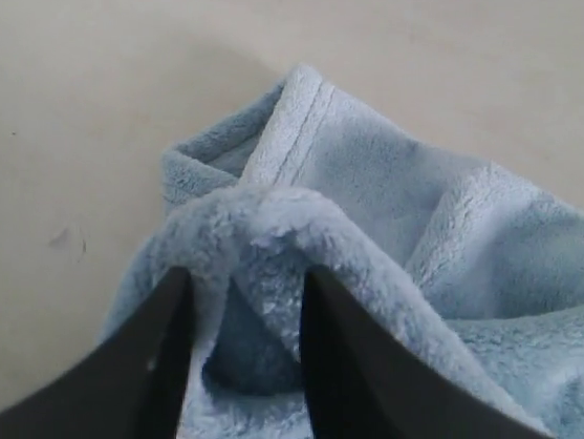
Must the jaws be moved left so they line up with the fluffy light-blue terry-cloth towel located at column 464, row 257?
nope
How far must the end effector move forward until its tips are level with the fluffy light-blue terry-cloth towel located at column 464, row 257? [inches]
The approach depth from the fingertips to the fluffy light-blue terry-cloth towel located at column 464, row 257 is about 2.9 inches.
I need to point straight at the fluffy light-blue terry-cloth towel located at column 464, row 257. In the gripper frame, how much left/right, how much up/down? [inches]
The in-plane displacement from the gripper axis to the fluffy light-blue terry-cloth towel located at column 464, row 257 amounts to 3.3 inches right and 1.2 inches down.
